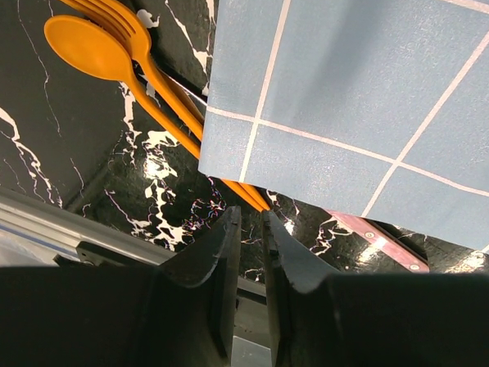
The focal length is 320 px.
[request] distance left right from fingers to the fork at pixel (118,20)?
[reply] Left by 68 mm.
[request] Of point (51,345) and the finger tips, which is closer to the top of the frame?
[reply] The finger tips.
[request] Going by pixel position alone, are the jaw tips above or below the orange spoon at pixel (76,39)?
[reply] Below.
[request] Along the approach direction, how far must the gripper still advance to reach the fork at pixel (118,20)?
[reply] 80 mm.
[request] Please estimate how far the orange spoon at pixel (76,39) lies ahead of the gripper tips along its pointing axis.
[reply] 77 mm.
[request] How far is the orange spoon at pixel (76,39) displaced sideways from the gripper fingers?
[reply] Left by 92 mm.
